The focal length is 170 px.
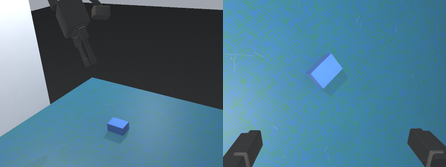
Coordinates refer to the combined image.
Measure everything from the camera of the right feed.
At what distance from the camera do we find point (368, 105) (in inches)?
12.61

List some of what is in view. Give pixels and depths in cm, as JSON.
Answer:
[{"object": "block", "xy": [324, 70], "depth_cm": 24.6}]

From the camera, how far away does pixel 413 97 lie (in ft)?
1.243

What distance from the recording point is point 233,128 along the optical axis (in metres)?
0.211

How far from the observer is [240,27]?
208 mm

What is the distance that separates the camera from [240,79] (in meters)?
0.212

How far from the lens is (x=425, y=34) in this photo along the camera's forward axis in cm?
37.8

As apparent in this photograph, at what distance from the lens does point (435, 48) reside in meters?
0.398

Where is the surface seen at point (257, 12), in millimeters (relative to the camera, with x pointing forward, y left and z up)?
(216, 99, 90)

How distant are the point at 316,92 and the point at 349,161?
5.79 inches

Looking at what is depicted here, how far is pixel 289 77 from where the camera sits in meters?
0.243

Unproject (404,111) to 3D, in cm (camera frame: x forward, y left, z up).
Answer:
(36.9, -14.5, -6.1)
